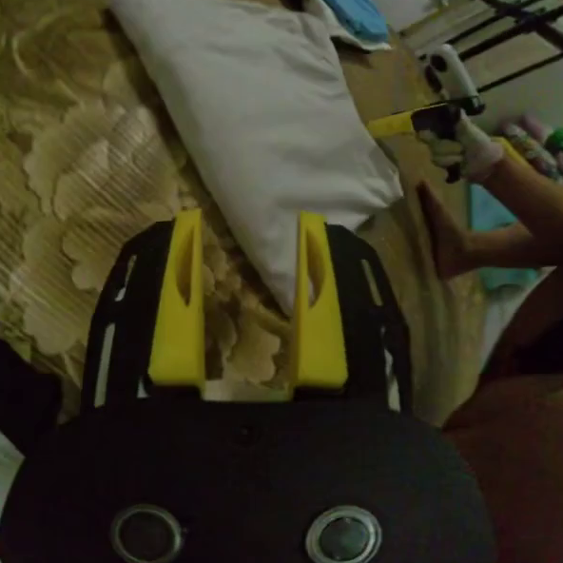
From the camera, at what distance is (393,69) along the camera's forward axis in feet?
2.243

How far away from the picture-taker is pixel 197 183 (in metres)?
0.219

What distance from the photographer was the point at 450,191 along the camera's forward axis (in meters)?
0.890

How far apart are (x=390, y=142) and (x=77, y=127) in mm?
611

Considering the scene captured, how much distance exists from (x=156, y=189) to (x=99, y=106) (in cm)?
9.2

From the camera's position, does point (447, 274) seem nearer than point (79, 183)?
No

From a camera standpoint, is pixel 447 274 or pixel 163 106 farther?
pixel 447 274

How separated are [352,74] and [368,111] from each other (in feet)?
0.315

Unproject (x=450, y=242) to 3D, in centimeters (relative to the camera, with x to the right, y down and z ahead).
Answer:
(42.3, -7.9, 59.8)

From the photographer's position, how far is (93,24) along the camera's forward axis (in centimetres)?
13.9

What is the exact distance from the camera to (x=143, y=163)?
188 mm

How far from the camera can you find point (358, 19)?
379 mm

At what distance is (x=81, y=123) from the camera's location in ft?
0.491

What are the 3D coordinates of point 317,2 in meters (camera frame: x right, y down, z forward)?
(0.090, -0.525, 0.330)

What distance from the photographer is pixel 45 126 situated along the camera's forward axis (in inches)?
5.11

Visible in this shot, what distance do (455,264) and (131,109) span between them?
2.385 ft

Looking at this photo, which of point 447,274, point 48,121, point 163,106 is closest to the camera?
point 48,121

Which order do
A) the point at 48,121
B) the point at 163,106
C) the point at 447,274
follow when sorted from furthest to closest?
1. the point at 447,274
2. the point at 163,106
3. the point at 48,121

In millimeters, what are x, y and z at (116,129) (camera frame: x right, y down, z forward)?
(-137, -122, 170)

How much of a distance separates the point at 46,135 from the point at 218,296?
0.197 m

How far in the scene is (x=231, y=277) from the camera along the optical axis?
23.9 cm

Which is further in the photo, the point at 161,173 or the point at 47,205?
the point at 161,173

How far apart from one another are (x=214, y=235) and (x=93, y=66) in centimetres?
20.0
